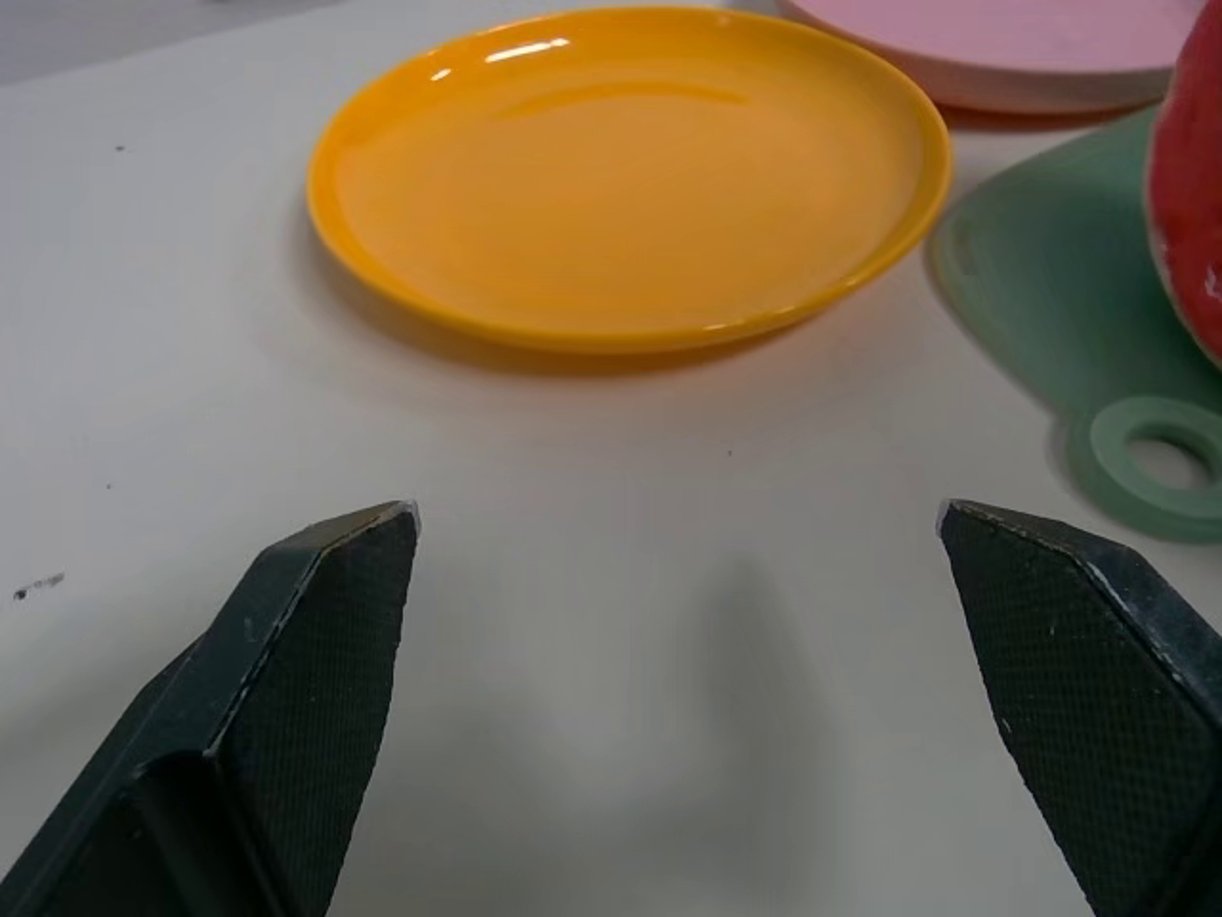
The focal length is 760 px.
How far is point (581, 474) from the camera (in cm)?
17.4
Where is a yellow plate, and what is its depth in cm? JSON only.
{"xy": [631, 172], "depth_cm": 25.5}
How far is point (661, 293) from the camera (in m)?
0.21
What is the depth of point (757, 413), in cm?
18.4
